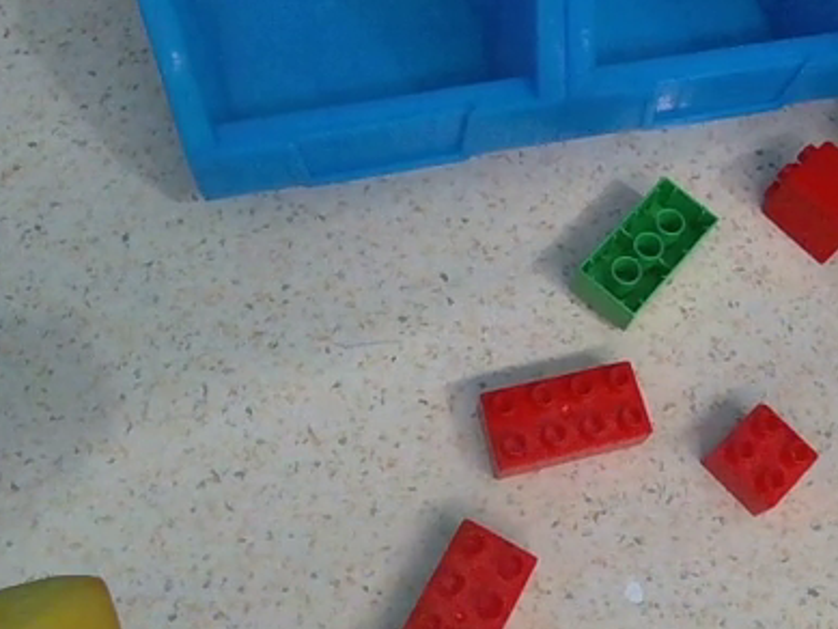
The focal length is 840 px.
Q1. Rotate the picture 90 degrees anticlockwise: which edge, bottom or top, is the green lego at pixel 655,238 now closer to?
A1. top

Q2. Does the green lego at pixel 655,238 come before or after the image centre in a left-to-right scan?
A2. after

